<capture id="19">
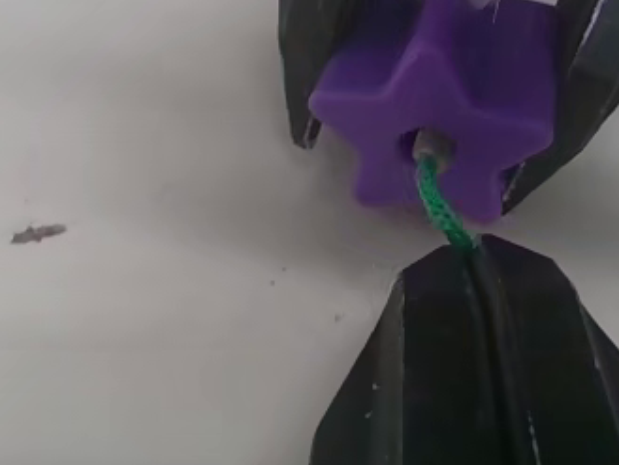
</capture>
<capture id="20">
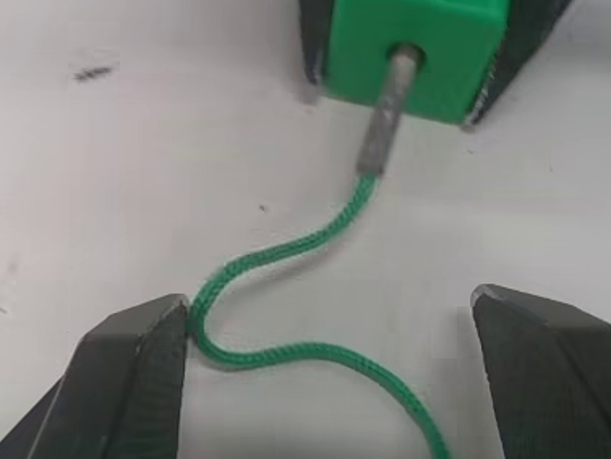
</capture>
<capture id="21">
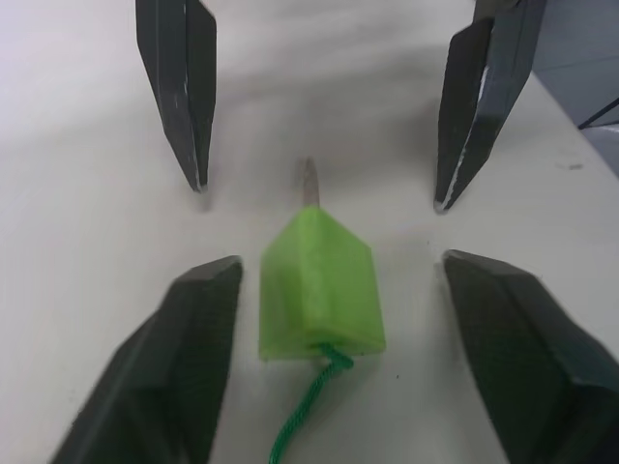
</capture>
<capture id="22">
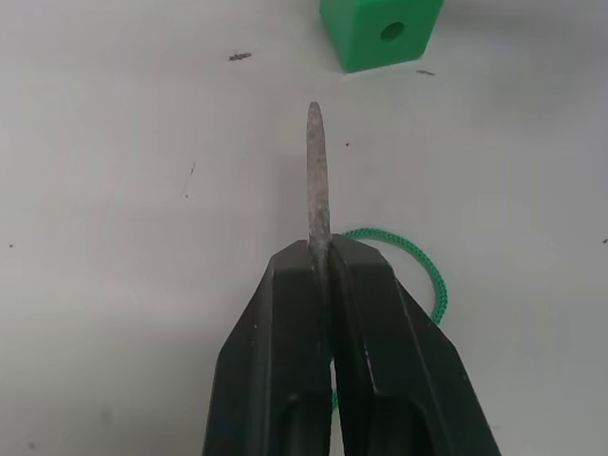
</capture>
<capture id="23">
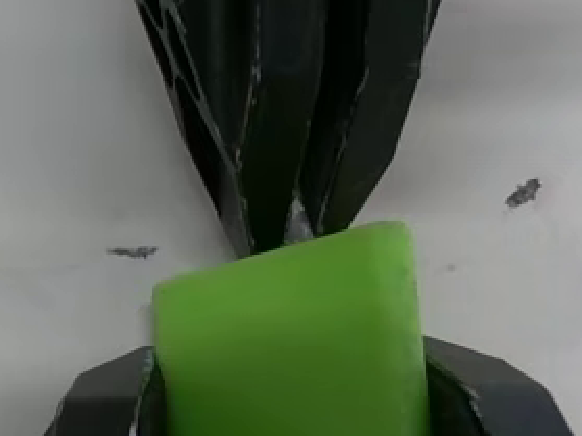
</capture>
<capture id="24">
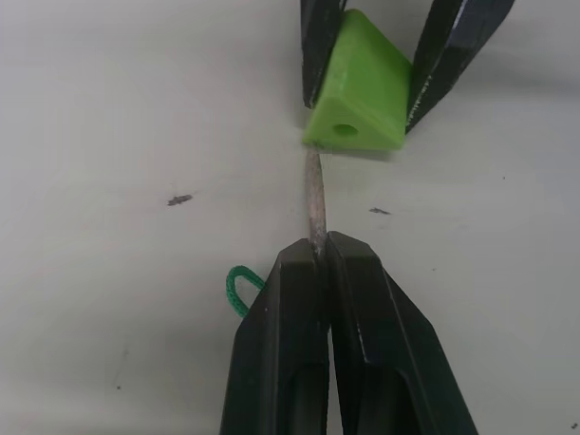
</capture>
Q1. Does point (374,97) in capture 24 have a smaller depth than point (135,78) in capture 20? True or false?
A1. True

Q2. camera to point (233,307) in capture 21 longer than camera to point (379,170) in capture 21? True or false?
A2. False

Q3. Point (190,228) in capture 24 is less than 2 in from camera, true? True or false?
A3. False

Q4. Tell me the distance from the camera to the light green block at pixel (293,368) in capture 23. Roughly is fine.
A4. ~3 in

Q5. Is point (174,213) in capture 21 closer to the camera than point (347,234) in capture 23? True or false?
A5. False

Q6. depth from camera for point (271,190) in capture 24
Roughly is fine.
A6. ~4 in

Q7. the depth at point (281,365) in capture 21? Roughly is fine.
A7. ~4 in

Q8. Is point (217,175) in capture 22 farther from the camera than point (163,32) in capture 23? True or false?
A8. True

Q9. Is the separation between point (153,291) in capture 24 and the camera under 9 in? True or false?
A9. True

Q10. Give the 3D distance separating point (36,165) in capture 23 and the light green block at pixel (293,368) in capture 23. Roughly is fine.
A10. ~2 in

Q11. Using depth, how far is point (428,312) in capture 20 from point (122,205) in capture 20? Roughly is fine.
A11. ~2 in

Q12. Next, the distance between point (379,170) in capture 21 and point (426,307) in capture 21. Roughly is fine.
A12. ~2 in

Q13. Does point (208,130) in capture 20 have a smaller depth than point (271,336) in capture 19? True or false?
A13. False

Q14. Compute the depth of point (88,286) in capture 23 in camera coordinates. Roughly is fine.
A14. ~4 in

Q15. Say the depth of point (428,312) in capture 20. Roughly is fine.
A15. ~4 in

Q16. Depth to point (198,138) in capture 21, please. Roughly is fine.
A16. ~4 in

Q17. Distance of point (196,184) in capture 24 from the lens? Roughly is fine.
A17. ~5 in

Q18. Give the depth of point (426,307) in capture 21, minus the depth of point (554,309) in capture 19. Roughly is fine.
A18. 1 in

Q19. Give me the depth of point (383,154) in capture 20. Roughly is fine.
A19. ~5 in

